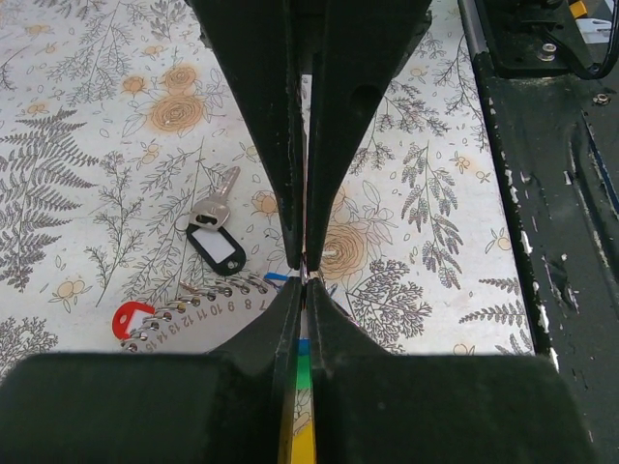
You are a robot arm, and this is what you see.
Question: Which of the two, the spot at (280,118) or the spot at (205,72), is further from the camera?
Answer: the spot at (205,72)

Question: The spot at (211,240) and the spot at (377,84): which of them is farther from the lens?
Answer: the spot at (211,240)

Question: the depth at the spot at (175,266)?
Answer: around 230 millimeters

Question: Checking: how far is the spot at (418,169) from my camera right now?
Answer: around 254 millimeters

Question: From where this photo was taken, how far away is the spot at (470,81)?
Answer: around 292 millimeters

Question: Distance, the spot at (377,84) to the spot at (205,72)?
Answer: around 266 millimeters

